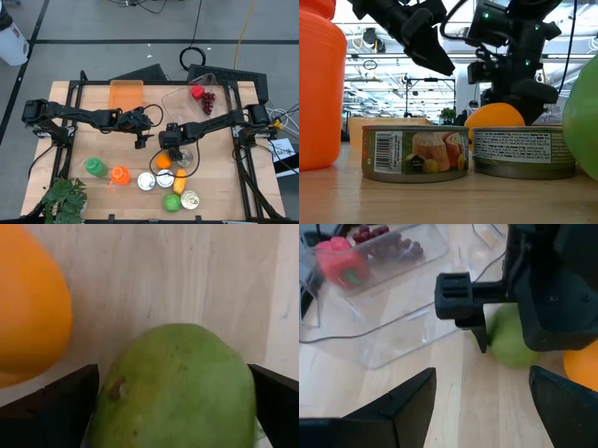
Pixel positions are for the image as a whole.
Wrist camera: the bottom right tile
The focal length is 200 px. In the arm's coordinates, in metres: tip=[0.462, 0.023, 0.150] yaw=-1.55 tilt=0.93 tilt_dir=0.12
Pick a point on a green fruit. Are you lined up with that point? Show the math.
Green fruit: at (508, 345)
Where the gripper would land, going straight down: (489, 423)
Error right in the picture ~ 0.026 m
Error up in the picture ~ 0.066 m
Picture right, in the arm's axes = (cos(yaw), sin(yaw)) = (cos(-1.55), sin(-1.55)) = (0.021, -1.000)
Picture up, in the arm's axes = (-sin(yaw), cos(yaw)) = (1.000, 0.021)
Move = error right * picture right + error up * picture up = 0.026 * (0.021, -1.000) + 0.066 * (1.000, 0.021) = (0.067, -0.025) m
New position = tip + move = (0.462, 0.023) + (0.067, -0.025) = (0.529, -0.002) m
Length of the move = sqrt(0.067**2 + (-0.025)**2) = 0.072 m
Lined up (within 0.02 m)? 0.072 >= 0.02, so no
